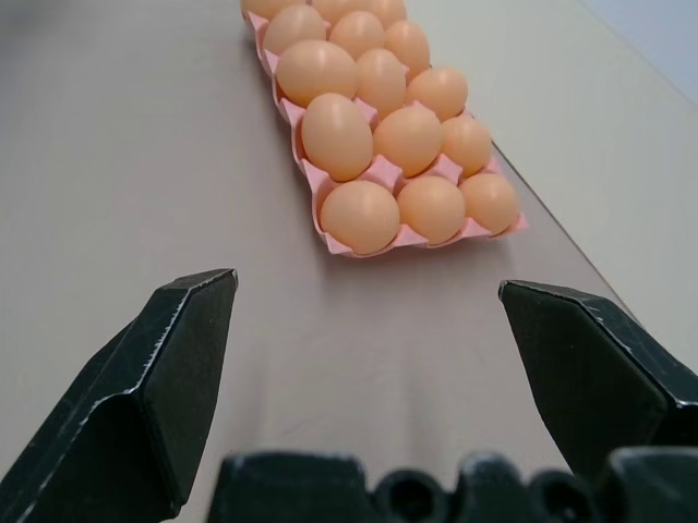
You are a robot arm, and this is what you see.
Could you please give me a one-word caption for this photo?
Eggs
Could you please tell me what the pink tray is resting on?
A pale, flat surface
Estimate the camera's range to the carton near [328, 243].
21.4 cm
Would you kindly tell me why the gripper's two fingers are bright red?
The gripper's two fingers are actually black, not bright red.
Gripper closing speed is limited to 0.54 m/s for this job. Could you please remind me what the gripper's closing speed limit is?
0.54 m/s
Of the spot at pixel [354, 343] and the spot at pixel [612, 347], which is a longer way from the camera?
the spot at pixel [354, 343]
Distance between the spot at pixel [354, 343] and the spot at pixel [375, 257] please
5.9 cm
